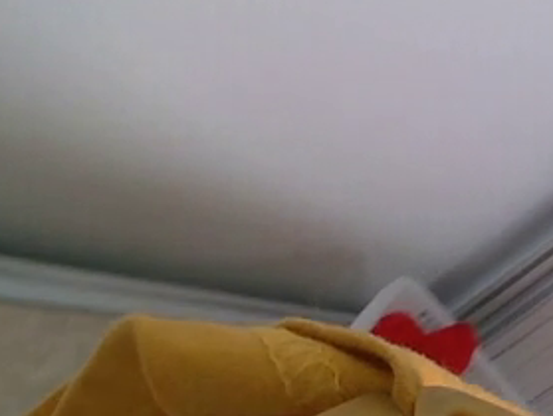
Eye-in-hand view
### i need the depth for the surface at [72, 335]
Use metres.
0.687

### So how far is the surface at [419, 147] from the surface at [72, 335]? Use metres.
0.380

### Give the depth of the surface at [508, 337] relative to the camera. Use metres.
0.997

### Estimate the camera's range to the surface at [419, 18]. Use metres.
0.658

